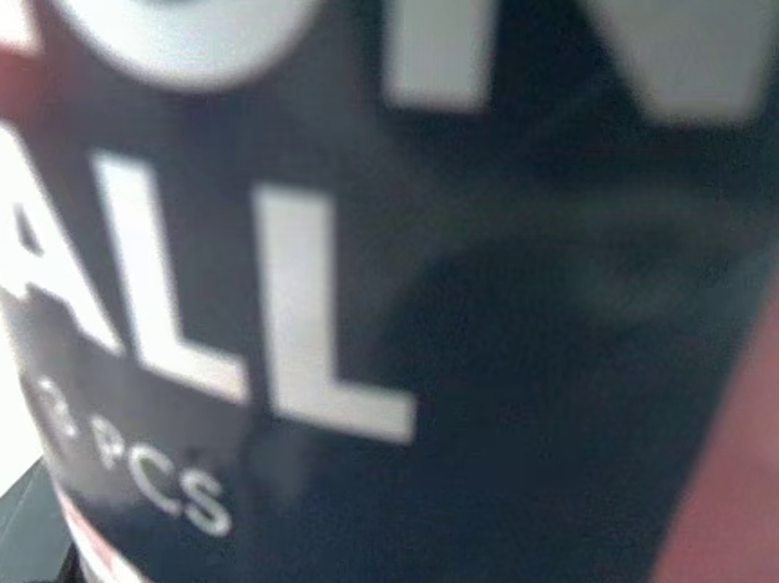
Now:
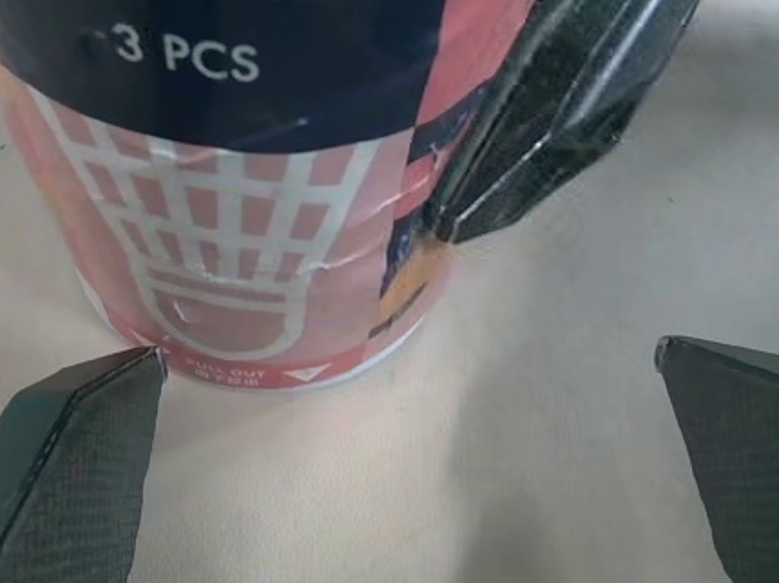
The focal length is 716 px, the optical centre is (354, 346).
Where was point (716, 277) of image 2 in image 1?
out of view
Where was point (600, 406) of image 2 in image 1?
out of view
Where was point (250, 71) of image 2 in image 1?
moved
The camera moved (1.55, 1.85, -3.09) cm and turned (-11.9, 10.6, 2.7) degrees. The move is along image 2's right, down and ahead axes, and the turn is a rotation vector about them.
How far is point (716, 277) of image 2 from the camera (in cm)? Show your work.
Match in image 1: out of view, so can't triangulate
Depth by eye: about 14.9 cm
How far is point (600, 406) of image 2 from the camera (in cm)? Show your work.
Match in image 1: out of view, so can't triangulate
Depth by eye: about 12.4 cm
